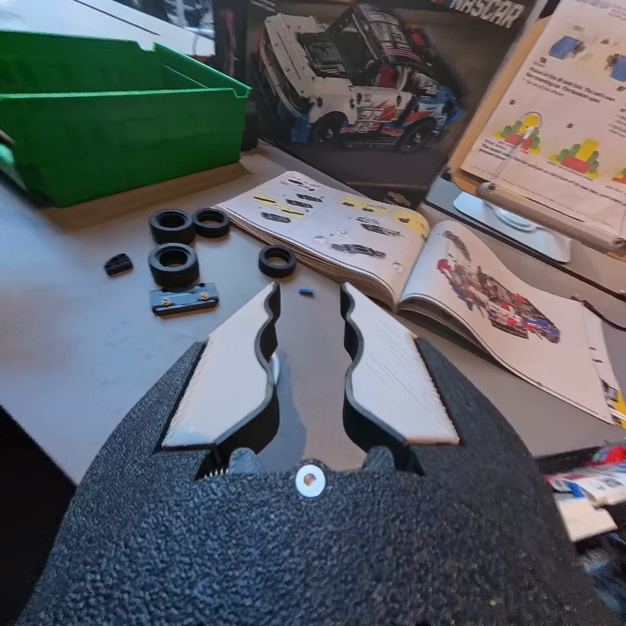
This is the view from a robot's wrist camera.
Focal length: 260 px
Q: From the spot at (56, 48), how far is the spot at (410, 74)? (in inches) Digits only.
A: 18.3
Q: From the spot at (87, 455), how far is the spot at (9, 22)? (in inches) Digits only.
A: 28.7
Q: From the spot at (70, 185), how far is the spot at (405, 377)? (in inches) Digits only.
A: 15.1
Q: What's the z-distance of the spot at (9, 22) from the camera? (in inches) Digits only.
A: 17.1
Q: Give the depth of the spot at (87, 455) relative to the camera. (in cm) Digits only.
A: 16.1
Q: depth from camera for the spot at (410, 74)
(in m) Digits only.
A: 0.345
